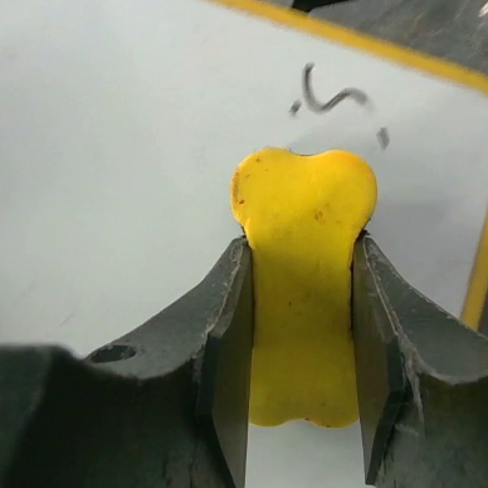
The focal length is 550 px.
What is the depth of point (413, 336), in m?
0.081
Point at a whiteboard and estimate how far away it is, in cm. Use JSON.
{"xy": [9, 216], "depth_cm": 15.9}
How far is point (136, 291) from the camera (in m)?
0.156
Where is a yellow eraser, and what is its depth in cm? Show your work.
Position in the image: (301, 198)
Edge pixels: (299, 417), (304, 156)
Span in pixels = sqrt((304 - 299)^2 + (417 - 156)^2) = 261 px
Actual span ≈ 6.4 cm
Distance from the camera = focal length * actual span / span in pixels = 550 * 6.4 / 261 = 13.5 cm
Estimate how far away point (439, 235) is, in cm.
15.2
